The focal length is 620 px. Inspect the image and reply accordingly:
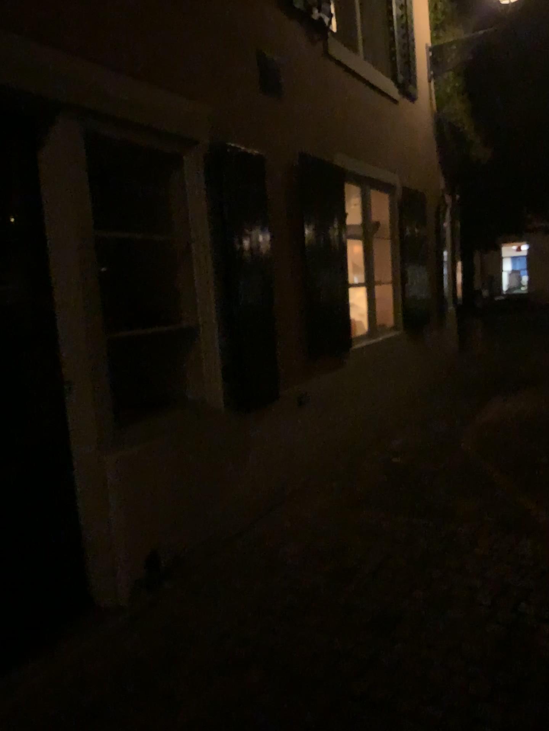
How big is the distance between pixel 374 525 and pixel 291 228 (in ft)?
6.79

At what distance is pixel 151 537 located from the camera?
116 inches

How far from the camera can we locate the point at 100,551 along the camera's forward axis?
2.84 metres

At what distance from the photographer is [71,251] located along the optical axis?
2.70m

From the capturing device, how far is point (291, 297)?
4.30 metres

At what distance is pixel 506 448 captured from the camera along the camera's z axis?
15.5 ft

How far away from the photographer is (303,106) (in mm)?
4590

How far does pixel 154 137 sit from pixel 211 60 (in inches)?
28.1

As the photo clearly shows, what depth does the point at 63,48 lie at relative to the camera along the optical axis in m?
2.55

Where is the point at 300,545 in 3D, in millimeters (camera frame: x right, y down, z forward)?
(148, 1036, 3393)

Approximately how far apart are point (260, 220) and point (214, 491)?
5.21 ft

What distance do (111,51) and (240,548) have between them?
258cm

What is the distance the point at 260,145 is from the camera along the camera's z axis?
3969 mm

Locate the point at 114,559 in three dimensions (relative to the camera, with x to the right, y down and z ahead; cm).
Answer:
(-73, 93, 285)

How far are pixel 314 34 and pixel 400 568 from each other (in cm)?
407

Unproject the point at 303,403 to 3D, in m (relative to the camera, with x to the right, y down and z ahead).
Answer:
(0.21, 0.32, 4.41)

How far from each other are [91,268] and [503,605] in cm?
237

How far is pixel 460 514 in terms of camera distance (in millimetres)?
3670
